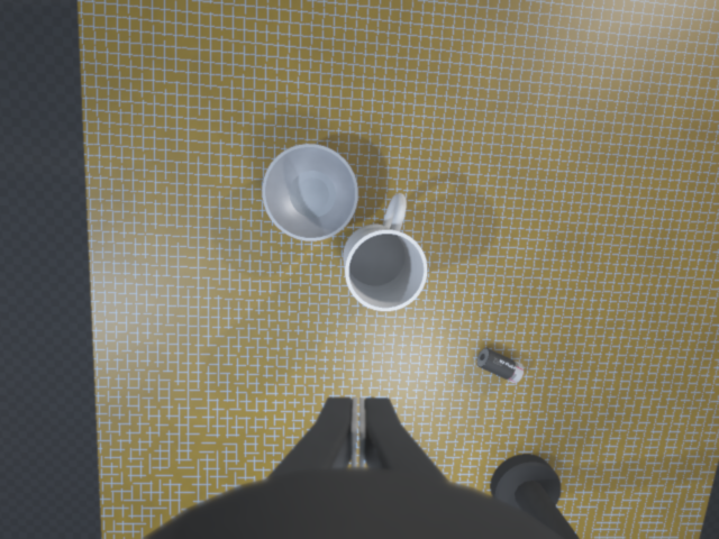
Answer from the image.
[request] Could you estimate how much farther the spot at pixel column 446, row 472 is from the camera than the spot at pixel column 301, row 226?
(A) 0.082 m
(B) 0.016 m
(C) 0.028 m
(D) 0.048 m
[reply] A
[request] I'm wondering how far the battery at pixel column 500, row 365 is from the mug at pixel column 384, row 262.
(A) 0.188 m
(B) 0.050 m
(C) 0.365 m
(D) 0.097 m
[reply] A
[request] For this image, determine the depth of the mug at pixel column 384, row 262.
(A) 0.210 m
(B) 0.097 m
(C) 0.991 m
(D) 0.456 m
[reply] D
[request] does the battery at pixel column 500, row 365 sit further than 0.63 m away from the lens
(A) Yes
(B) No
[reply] B
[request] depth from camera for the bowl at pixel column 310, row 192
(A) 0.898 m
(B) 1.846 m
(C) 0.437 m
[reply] C
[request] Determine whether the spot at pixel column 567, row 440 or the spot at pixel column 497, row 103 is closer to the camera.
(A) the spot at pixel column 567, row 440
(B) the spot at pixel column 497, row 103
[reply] B
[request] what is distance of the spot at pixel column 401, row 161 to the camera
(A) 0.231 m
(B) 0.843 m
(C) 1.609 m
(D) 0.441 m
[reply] D
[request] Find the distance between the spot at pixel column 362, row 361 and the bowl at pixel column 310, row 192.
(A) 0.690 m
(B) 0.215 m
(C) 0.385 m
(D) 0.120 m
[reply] B
